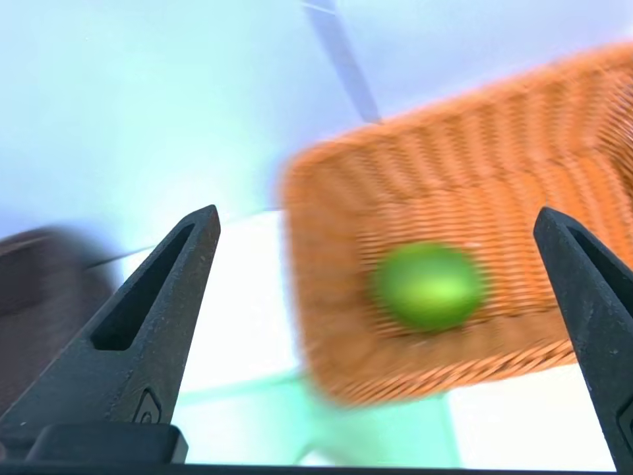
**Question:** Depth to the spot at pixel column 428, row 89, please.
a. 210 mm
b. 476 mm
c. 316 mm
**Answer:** c.

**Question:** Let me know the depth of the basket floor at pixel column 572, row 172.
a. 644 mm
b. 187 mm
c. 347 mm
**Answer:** c.

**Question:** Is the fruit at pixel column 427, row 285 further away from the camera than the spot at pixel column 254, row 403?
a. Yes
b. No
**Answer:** b.

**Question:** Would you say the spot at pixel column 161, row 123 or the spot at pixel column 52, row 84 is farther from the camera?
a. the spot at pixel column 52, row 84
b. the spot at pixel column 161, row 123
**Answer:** b.

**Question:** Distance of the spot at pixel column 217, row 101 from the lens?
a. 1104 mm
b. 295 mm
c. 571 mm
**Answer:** b.

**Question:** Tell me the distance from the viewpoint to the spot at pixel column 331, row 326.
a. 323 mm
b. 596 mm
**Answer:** a.

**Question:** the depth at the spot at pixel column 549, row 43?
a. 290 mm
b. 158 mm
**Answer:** a.

